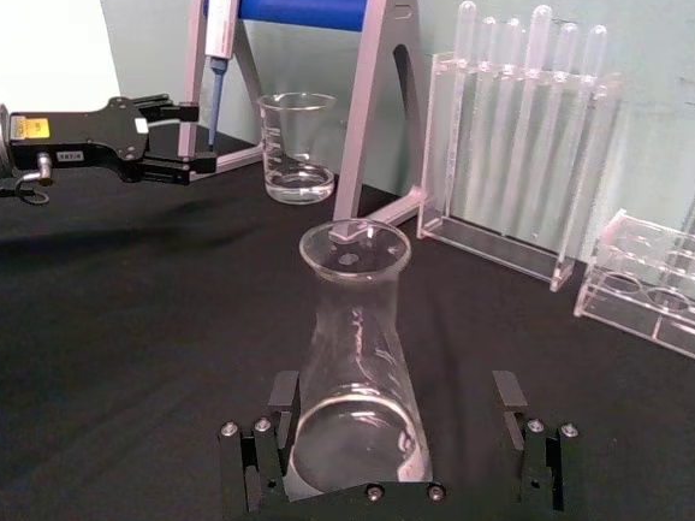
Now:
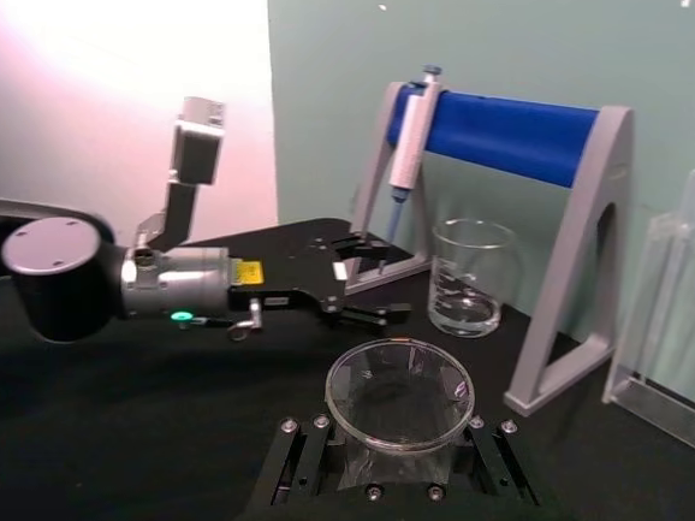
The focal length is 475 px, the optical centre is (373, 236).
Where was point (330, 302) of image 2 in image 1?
[128, 151]
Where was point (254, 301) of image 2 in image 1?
[42, 155]
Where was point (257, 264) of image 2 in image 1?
[45, 120]
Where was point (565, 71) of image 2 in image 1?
out of view
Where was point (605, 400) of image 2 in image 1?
[419, 235]
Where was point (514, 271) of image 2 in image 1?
hidden
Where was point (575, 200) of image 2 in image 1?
[365, 42]
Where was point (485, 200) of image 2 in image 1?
[316, 77]
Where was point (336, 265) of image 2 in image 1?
[136, 120]
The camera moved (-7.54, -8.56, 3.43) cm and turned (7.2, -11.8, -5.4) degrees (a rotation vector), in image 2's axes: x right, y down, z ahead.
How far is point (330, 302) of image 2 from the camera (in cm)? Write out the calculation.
Match in image 1: (128, 151)
Lens distortion: small
Without the rotation = (128, 151) rotated by (-7.2, 11.8, 5.4) degrees = (250, 200)
Parallax in y = 200 - 302 = -102 px
Pixels from centre = 200 - 236 = -36 px
Depth = (focal length * move down - pixels from centre * move ahead) / parallax = (475 * (-8.56) - (-36) * 3.43) / (-102) = (-4066 - (-123.48)) / (-102) = -3942.52 / (-102) = 38.7 cm
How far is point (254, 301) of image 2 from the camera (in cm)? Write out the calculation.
Match in image 1: (42, 155)
Lens distortion: small
Without the rotation = (42, 155) rotated by (-7.2, 11.8, 5.4) degrees = (179, 198)
Parallax in y = 198 - 301 = -103 px
Pixels from centre = 198 - 236 = -38 px
Depth = (focal length * move down - pixels from centre * move ahead) / parallax = (475 * (-8.56) - (-38) * 3.43) / (-103) = (-4066 - (-130.34)) / (-103) = -3935.66 / (-103) = 38.2 cm
